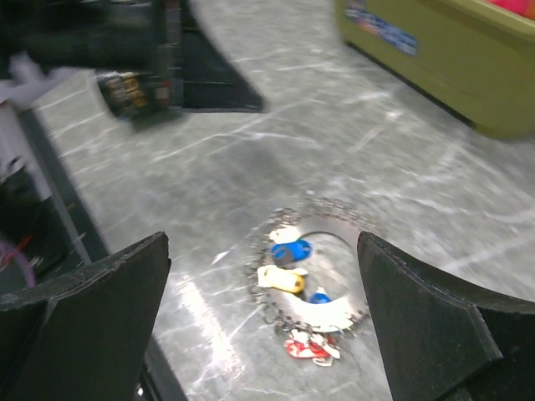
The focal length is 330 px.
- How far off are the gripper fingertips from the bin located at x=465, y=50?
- 325 mm
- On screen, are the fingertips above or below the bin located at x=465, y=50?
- below
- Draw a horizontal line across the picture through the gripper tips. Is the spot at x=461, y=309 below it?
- yes
